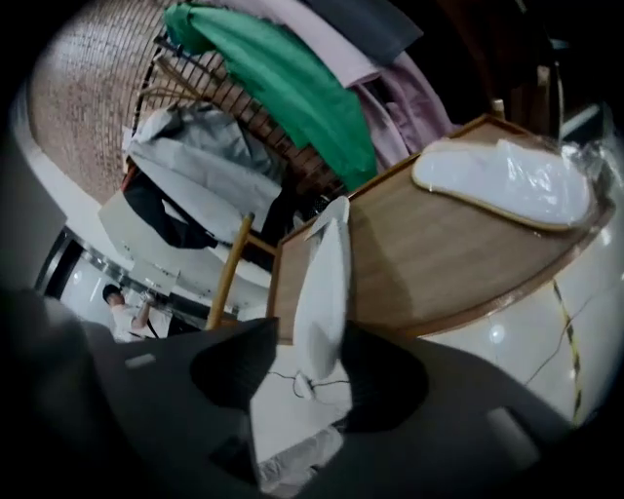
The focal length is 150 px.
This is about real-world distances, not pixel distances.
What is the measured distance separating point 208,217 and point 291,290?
39.9 centimetres

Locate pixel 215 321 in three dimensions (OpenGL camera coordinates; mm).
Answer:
(-187, -141, -237)

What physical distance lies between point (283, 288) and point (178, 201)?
0.482 metres

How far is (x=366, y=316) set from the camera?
0.640 feet

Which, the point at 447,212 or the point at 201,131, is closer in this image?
the point at 447,212

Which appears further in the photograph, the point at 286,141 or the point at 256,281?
the point at 256,281

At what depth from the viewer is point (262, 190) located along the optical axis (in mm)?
535

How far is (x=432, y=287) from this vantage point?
0.492 feet

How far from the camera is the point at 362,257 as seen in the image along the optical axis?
24.2 cm

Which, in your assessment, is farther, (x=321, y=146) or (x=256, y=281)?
(x=256, y=281)

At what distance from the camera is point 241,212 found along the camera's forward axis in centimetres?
54.4

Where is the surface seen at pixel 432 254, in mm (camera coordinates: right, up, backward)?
(157, -9, -163)

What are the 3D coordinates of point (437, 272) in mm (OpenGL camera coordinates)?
(156, -31, -152)

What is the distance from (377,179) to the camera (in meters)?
0.270

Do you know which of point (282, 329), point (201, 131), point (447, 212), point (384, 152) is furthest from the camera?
point (201, 131)

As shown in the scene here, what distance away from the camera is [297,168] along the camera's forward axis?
2.530ft

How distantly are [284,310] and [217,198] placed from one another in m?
0.465

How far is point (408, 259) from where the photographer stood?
18.6 centimetres

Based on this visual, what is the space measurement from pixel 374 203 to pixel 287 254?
0.858ft

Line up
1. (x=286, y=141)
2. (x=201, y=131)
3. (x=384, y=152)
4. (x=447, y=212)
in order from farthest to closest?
(x=286, y=141)
(x=201, y=131)
(x=384, y=152)
(x=447, y=212)

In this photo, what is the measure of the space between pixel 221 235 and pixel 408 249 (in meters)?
0.561

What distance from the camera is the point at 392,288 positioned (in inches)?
7.33

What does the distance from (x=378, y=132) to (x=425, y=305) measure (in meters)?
0.433
